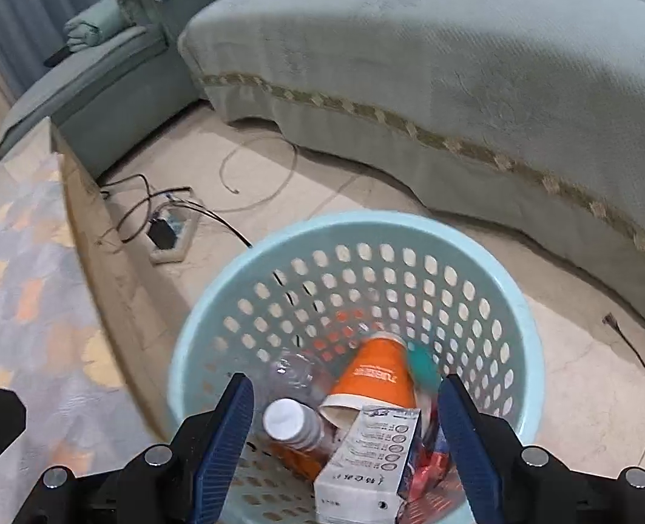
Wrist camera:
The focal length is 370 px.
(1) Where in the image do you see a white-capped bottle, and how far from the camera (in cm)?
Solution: (292, 424), 29.9 cm
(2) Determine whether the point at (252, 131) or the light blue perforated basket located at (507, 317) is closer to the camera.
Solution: light blue perforated basket located at (507, 317)
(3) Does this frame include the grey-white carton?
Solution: Yes
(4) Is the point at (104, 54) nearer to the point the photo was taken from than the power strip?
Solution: No
